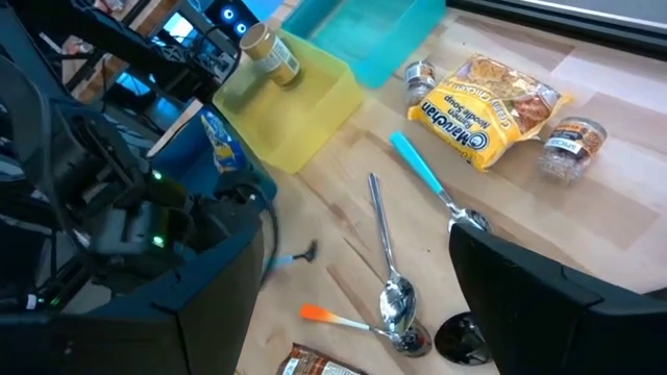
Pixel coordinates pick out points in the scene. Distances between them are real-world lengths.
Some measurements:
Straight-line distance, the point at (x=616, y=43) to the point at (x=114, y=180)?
About 20.6 in apart.
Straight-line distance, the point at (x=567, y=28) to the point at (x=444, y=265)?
About 12.3 in apart.
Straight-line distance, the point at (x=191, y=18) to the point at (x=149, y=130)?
About 23.4 in apart.
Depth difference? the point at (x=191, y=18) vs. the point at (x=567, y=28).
The gap is 50.1 in.
